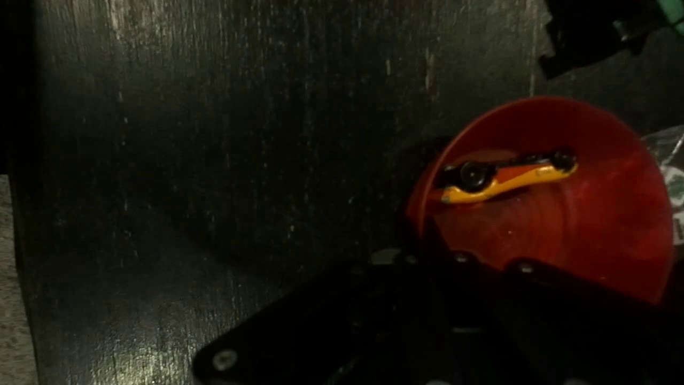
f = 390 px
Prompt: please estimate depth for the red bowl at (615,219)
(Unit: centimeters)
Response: 18.4 centimeters

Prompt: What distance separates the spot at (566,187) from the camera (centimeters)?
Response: 19.7 centimeters

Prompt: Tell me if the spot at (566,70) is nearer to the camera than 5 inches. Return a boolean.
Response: False

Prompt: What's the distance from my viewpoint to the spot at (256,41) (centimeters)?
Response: 19.1 centimeters

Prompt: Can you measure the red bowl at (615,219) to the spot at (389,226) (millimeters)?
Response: 106 millimeters

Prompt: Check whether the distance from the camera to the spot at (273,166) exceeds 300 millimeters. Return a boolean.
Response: False

